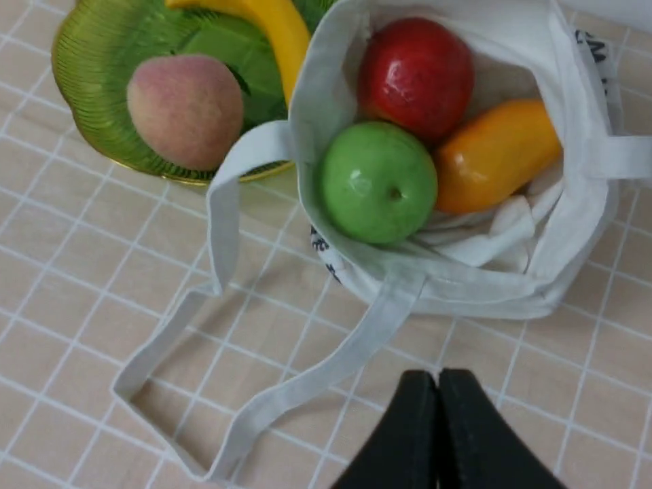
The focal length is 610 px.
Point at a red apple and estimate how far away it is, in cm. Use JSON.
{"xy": [417, 77], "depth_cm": 39.1}
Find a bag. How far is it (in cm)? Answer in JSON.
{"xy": [489, 263], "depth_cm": 43.9}
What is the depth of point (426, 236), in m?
0.453
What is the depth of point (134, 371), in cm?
41.8
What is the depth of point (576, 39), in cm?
37.2
